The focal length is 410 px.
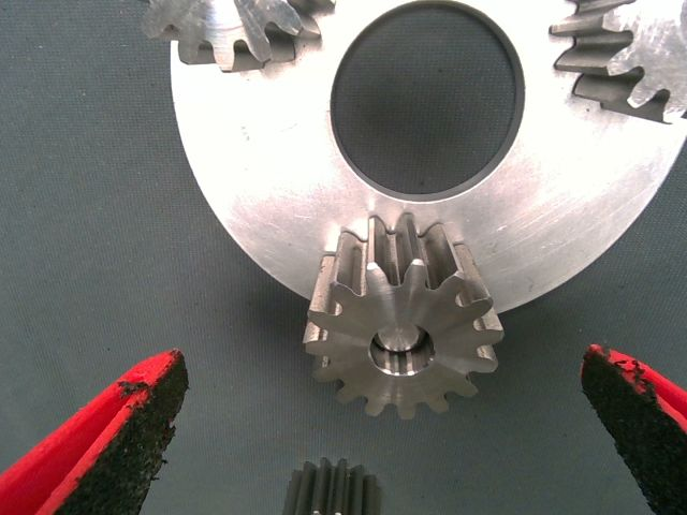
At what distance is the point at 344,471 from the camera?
0.180 m

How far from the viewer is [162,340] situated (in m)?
0.160

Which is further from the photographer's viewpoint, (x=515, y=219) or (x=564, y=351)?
(x=564, y=351)

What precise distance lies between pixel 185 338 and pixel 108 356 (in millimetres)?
35

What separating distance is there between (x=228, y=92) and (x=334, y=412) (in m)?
0.127

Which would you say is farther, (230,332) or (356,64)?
(230,332)

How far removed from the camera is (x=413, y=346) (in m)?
0.112

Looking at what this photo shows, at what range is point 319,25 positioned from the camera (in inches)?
4.04

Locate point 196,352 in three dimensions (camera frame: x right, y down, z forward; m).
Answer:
(-0.060, 0.040, 0.161)

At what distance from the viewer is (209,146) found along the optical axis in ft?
0.384

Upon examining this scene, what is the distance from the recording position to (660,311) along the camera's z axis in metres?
0.142

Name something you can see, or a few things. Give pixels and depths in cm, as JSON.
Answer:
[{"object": "round silver plate", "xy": [269, 193], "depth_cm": 12.3}, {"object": "larger gear", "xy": [406, 318], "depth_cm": 10.2}]

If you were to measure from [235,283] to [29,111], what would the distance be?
82 mm

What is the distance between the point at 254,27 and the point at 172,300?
106mm

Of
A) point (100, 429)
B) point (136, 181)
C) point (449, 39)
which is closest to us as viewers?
point (100, 429)

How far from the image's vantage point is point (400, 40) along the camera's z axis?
0.109 metres

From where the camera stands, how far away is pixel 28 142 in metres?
0.130

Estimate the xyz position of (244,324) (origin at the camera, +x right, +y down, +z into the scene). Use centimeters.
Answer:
(-4.0, 2.7, 15.4)
